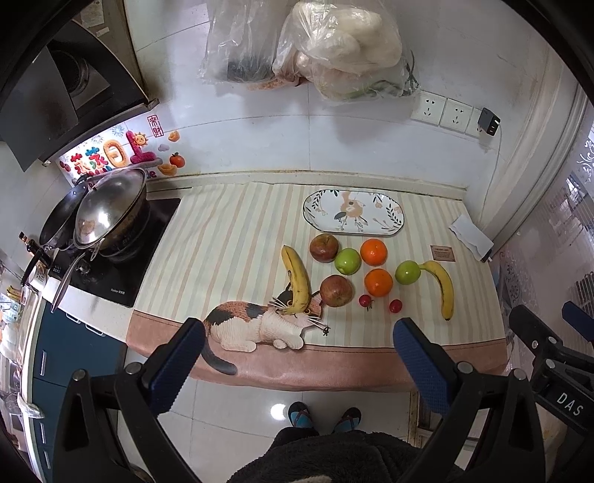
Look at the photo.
Question: how far away is the flowered oval plate seen at [352, 217] from the spot at pixel [342, 394]
Answer: Around 92.2 cm.

Question: quick q: the flowered oval plate seen at [352, 217] under 100 cm from the cam? Answer yes or no.
Answer: Yes.

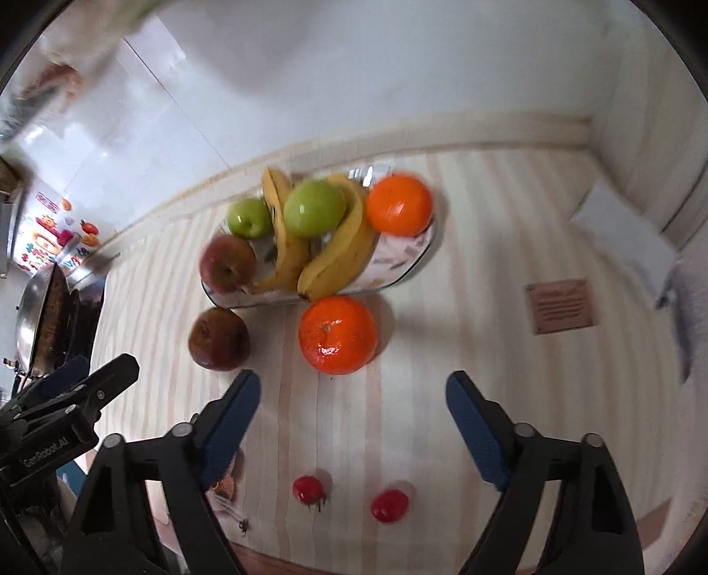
Question: how far away is the spot at pixel [239, 247] from the red apple seen at [228, 262]
Answer: Around 2.0 cm.

Question: quick q: the red apple seen at [228, 262] under 49 cm from the cam? Answer yes or no.
Answer: Yes.

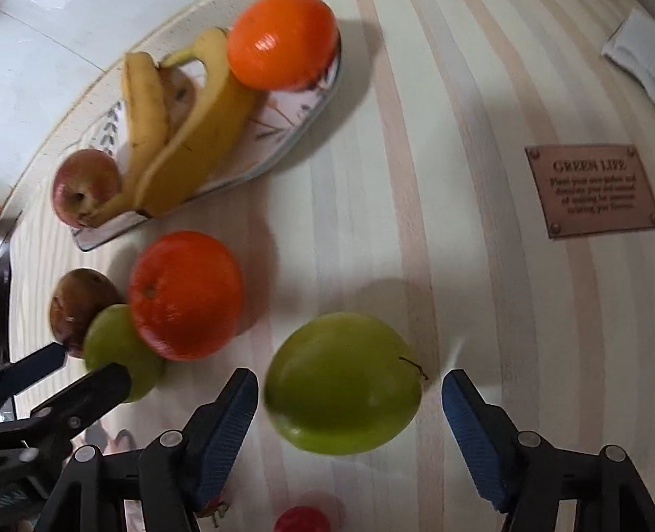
Question: how far away is the spot at pixel [501, 145] from the brown tag seen at [594, 192]
Answer: Around 5.4 cm.

Question: quick q: the brown tag seen at [594, 192] under 20 cm from the cam? Answer yes or no.
Answer: Yes.

